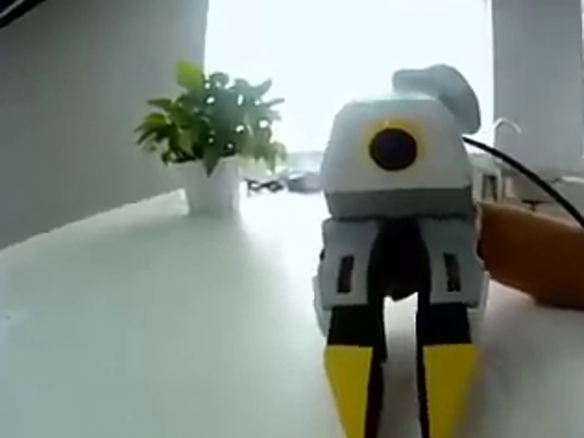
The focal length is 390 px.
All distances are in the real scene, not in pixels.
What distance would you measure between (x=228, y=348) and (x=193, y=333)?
1.78 inches

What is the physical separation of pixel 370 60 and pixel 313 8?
0.512 meters

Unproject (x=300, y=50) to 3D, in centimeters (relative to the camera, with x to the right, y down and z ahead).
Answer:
(0.1, -104.0, 228.4)

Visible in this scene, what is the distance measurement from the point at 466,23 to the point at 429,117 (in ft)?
7.692

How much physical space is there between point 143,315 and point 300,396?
0.205m

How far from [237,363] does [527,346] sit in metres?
0.205

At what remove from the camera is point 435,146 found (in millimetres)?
180

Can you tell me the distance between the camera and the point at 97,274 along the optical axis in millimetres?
504

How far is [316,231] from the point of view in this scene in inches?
25.10

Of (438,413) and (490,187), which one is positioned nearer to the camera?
(438,413)

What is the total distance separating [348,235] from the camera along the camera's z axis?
0.207m

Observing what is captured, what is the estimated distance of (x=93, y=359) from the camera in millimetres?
268

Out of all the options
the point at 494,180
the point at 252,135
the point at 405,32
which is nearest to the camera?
the point at 252,135

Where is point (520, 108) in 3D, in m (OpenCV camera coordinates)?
(1.265, -0.699, 1.941)

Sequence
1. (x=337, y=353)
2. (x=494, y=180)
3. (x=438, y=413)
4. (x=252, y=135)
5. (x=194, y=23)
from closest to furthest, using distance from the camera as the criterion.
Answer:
(x=438, y=413) → (x=337, y=353) → (x=252, y=135) → (x=494, y=180) → (x=194, y=23)

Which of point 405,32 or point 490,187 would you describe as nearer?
point 490,187

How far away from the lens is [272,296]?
37.1 centimetres

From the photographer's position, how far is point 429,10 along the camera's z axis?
2.042m

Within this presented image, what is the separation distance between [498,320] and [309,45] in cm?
230.4

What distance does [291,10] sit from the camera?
7.378 ft

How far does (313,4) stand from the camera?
221.2 cm

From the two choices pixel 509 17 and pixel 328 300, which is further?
pixel 509 17

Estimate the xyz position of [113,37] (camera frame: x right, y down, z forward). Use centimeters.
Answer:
(-133.3, -130.4, 238.5)
